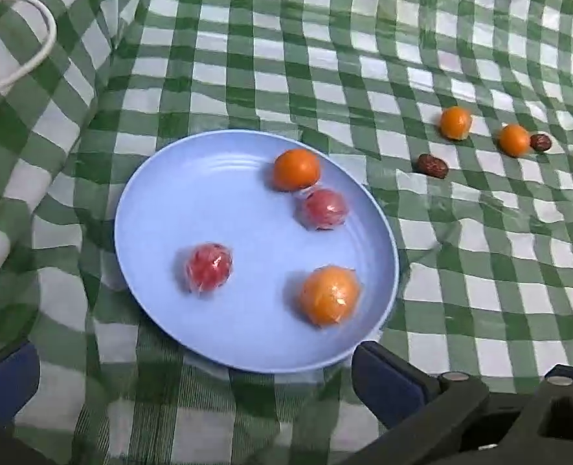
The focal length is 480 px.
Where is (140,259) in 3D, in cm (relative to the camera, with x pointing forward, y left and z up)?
(29.7, 9.3, -1.8)

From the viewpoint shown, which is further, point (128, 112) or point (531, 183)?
point (531, 183)

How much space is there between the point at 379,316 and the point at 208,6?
0.411m

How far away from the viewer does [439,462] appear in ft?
0.218

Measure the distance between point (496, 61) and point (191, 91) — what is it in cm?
44.0

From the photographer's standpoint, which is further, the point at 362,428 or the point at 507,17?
the point at 507,17

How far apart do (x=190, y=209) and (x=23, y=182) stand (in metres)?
0.132

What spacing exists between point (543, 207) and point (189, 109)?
0.378 metres

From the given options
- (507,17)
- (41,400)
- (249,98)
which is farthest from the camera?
(507,17)

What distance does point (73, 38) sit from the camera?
311mm

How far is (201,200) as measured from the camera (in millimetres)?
349

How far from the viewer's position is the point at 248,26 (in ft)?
1.685

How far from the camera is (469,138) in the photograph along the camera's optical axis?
0.503 metres

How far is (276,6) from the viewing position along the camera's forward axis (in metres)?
0.541

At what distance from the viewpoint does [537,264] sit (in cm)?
41.5

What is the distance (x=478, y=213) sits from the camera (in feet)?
1.418

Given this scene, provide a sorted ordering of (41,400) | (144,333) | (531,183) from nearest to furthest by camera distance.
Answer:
1. (41,400)
2. (144,333)
3. (531,183)

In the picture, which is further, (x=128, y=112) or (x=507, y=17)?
(x=507, y=17)

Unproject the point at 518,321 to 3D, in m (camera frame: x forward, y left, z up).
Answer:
(0.369, -0.199, -0.074)

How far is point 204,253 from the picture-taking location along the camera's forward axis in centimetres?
29.6

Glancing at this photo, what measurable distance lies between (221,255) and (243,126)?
0.149m

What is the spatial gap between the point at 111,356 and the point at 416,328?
8.44 inches

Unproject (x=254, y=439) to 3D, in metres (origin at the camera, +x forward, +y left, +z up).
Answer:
(0.255, 0.015, -0.117)
